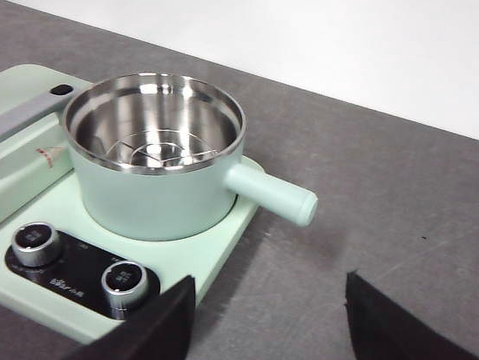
Side offset from my fingertips to the silver handle (cm)? Leave out the unit. Count right as positive.

-22.3

What's the distance to the silver handle from the camera position (cm)? Leave out the unit.

34.6

